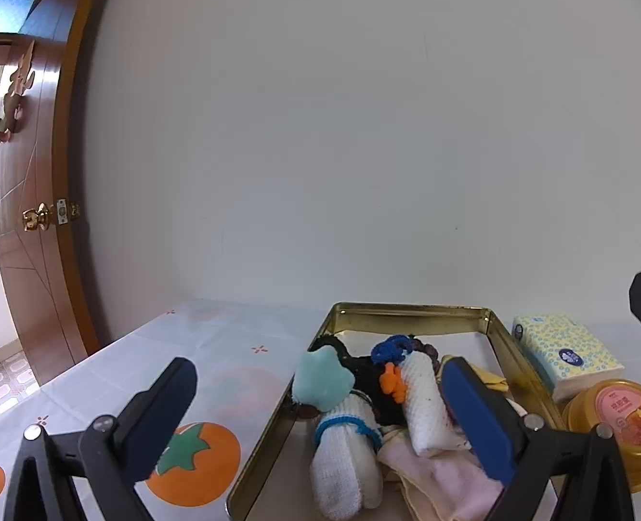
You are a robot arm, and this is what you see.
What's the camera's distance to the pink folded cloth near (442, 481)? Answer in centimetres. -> 11.3 centimetres or so.
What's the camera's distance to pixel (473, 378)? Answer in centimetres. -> 8.5 centimetres or so.
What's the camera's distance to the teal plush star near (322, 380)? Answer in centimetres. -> 18.7 centimetres or so.
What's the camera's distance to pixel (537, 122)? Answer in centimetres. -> 28.0 centimetres or so.
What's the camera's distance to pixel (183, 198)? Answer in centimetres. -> 43.4 centimetres or so.
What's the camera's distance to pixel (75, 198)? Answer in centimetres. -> 51.2 centimetres or so.
